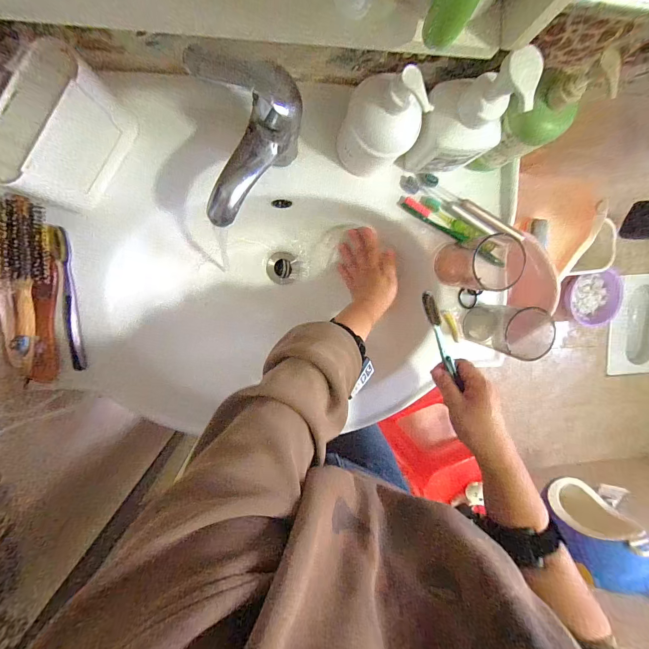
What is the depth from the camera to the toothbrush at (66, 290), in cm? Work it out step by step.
Opposite edges: (56, 226), (82, 371)
Real size across the view ~ 17.9 cm
Size in the image = sqrt((82 - 56)**2 + (371 - 226)**2) = 147 px
Focal length ~ 320 px
Distance = focal length * real size / size in the image = 320 * 17.9 / 147 = 39.0 cm
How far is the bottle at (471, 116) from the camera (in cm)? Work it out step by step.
Opposite edges: (399, 165), (539, 51)
Real size across the view ~ 19.6 cm
Size in the image = sqrt((539 - 399)**2 + (165 - 51)**2) = 181 px
Distance = focal length * real size / size in the image = 320 * 19.6 / 181 = 34.7 cm
